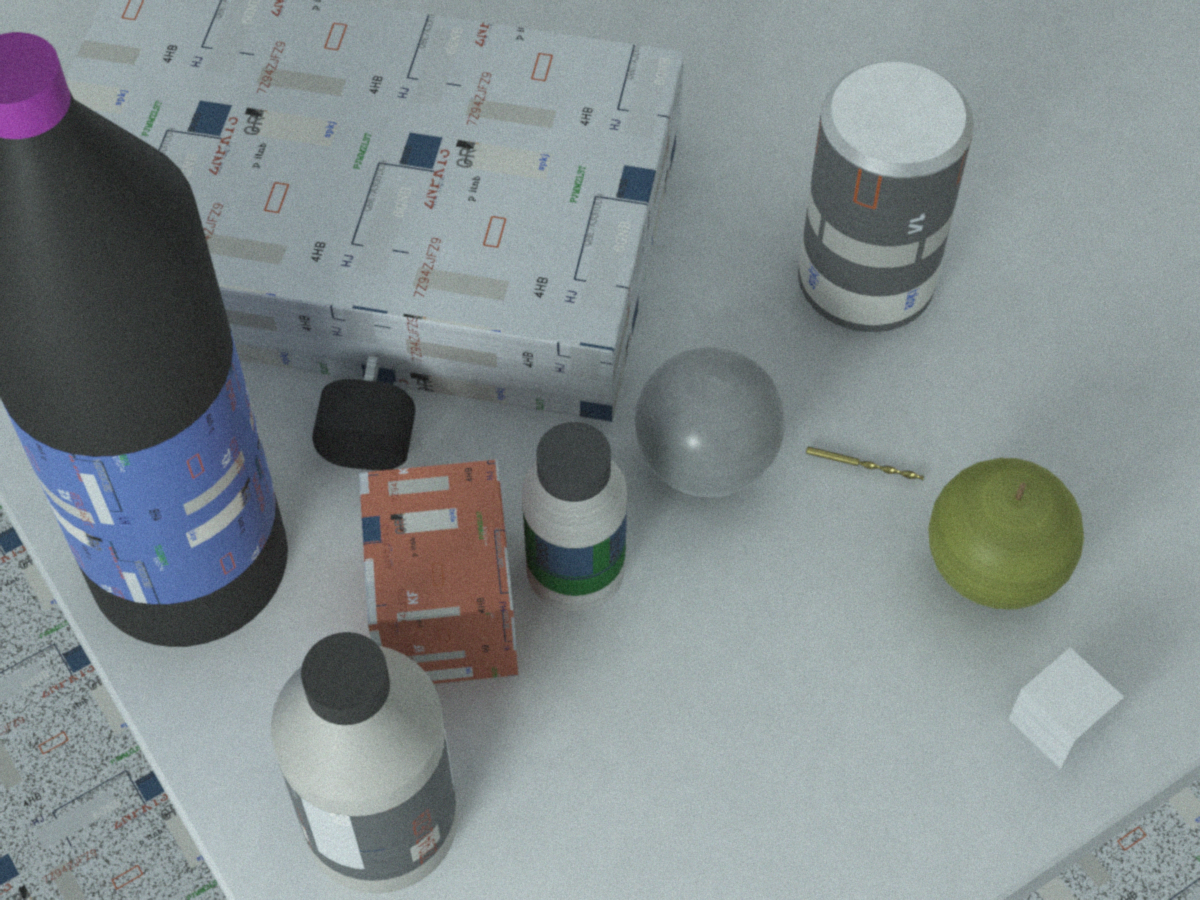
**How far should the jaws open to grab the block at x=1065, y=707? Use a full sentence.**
Side to side, the width of the block at x=1065, y=707 is about 4.0 cm.

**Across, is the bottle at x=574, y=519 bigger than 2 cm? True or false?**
true

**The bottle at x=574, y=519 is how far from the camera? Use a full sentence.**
The camera's distance to the bottle at x=574, y=519 comes out to 79.1 cm.

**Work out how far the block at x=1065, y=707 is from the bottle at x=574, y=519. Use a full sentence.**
The block at x=1065, y=707 and the bottle at x=574, y=519 are 21.4 cm apart.

